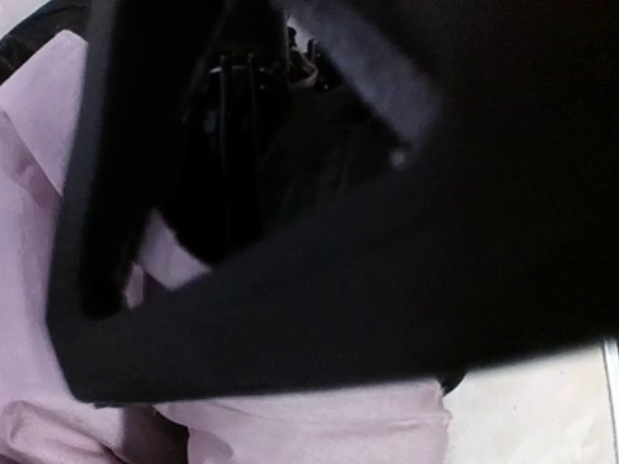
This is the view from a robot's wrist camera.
> Is the point at (597, 453) farther from the camera than the point at (357, 431), or is it the other way around?
The point at (597, 453).
> What's the distance between the point at (604, 397) and the point at (597, 453) (inches)?
About 0.9 in.
> How far apart, point to point, are the point at (610, 391) and the point at (548, 445) (inches)?
About 1.7 in.
> From this vantage point, how far off is the point at (604, 397) (inches)?
About 5.7 in.
> Camera distance of the point at (55, 444) (inches)?
About 3.1 in.
> Find the depth of the point at (548, 445). Give it in inches.
About 5.2 in.
> At what distance from the camera does the point at (610, 391) appear (inches)?
About 5.8 in.
> I need the actual distance from the point at (55, 444) to the point at (590, 379), not the on-screen one. Give it in inches.
About 7.0 in.
